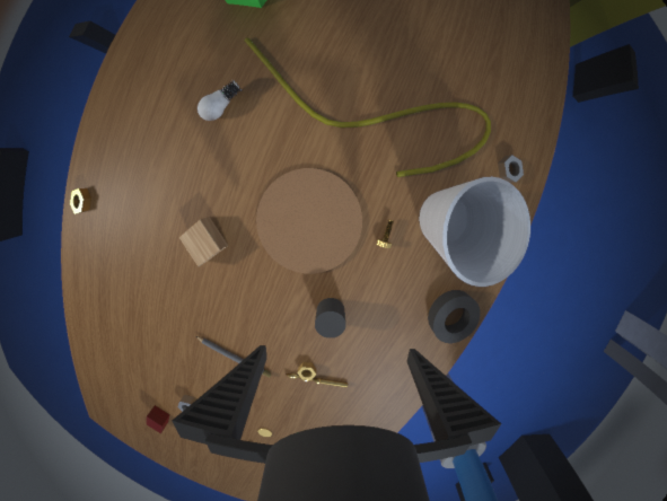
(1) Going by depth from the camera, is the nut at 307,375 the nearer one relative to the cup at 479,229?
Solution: No
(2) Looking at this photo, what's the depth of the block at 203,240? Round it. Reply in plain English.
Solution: Somewhere near 9 inches.
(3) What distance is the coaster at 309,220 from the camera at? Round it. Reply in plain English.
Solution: Approximately 10 inches.
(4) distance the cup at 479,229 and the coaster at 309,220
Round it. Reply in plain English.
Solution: approx 7 inches
